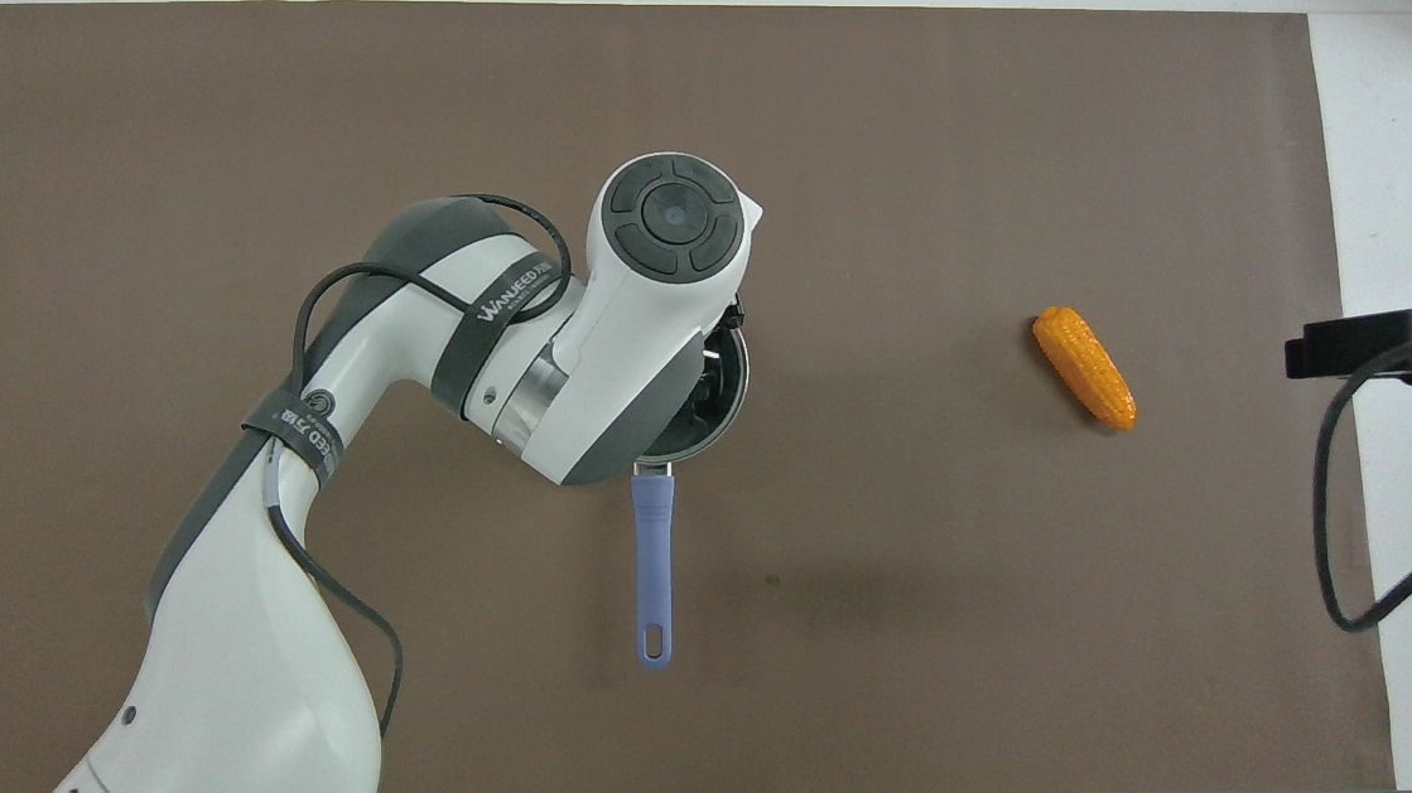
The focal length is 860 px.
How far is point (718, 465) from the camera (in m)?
0.862
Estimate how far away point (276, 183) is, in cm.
89.5
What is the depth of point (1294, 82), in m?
0.928
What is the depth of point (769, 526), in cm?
85.6
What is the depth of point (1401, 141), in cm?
92.1
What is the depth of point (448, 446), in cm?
86.1
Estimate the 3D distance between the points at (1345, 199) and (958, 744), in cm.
69.2
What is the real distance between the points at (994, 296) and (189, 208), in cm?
83.6
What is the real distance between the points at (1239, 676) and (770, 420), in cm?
51.4
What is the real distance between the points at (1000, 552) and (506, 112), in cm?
67.4
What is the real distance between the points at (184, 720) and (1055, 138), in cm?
93.1
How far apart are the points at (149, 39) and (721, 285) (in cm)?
80.3
